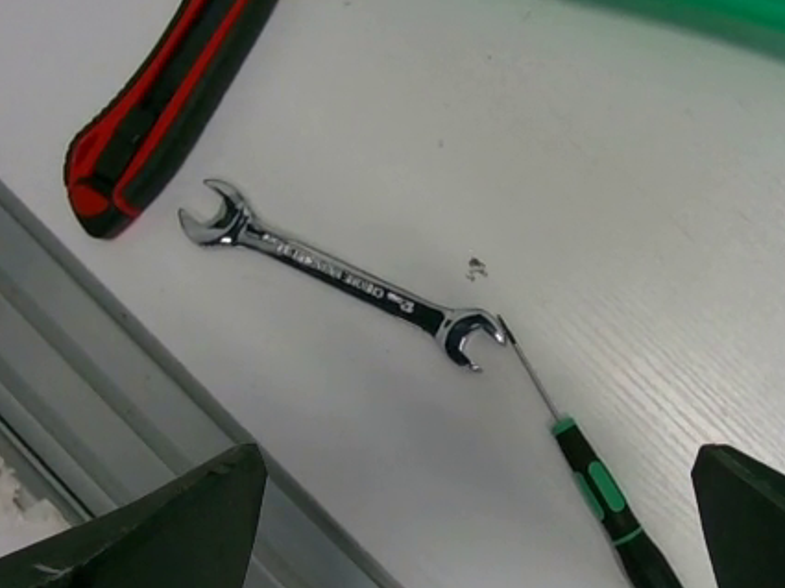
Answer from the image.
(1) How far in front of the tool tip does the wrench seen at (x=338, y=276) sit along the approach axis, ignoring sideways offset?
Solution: 141 millimetres
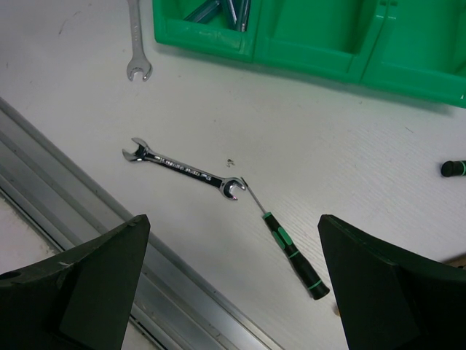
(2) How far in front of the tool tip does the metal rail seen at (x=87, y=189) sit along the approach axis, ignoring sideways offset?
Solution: 129 millimetres
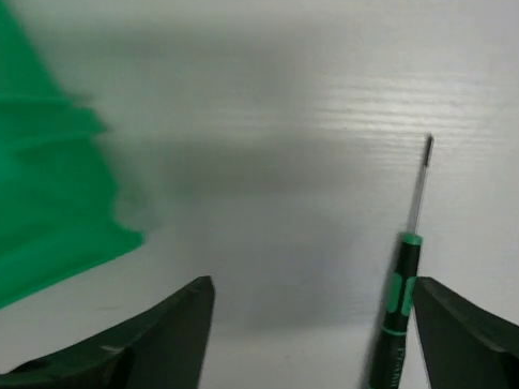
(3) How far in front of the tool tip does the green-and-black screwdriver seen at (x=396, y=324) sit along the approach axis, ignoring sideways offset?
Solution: 22 millimetres
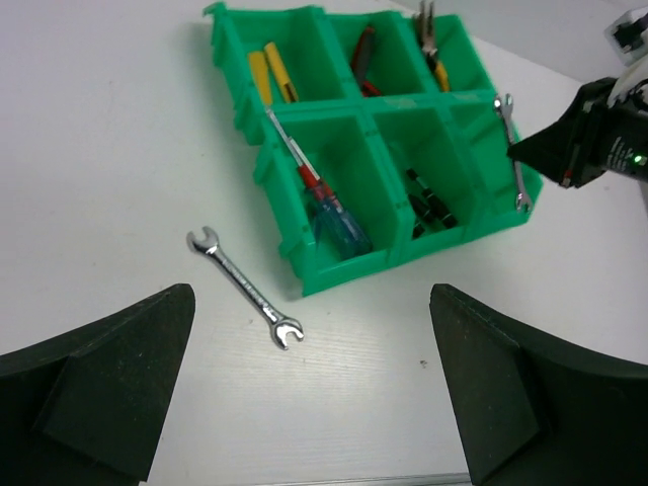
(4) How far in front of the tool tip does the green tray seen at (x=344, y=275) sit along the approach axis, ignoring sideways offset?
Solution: 160 millimetres
